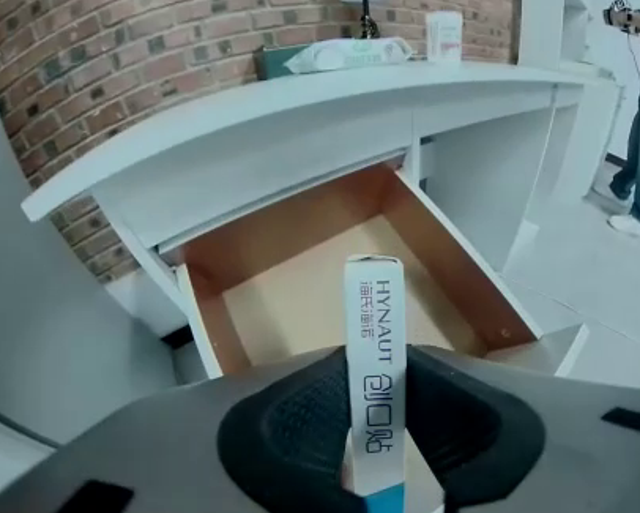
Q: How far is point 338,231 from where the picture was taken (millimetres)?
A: 355 mm.
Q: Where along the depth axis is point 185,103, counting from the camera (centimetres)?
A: 56.8 cm.
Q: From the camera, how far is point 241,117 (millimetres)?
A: 130 mm.
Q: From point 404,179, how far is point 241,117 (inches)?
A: 9.1 in.
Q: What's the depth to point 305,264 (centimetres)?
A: 34.5 cm.
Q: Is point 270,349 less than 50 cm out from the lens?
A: Yep.
